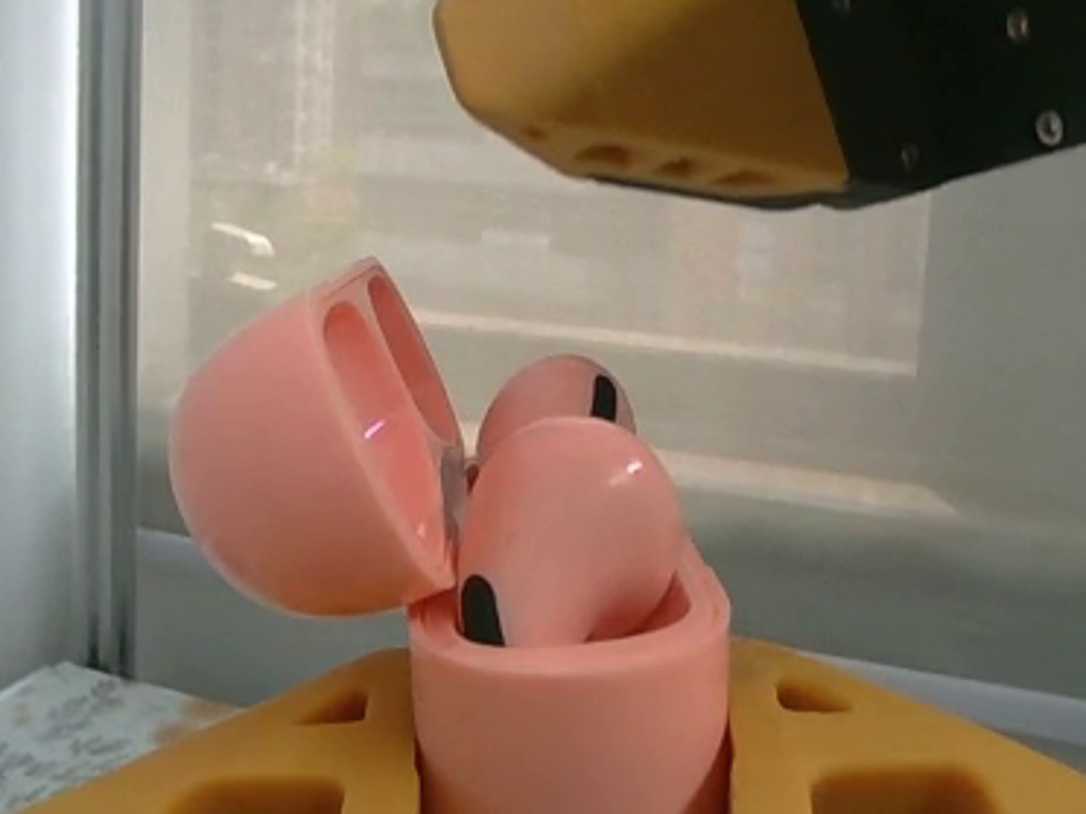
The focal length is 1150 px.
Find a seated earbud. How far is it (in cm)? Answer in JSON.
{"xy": [573, 538], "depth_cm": 7.3}
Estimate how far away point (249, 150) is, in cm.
81.9
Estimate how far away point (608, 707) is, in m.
0.066
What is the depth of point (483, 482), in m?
0.077
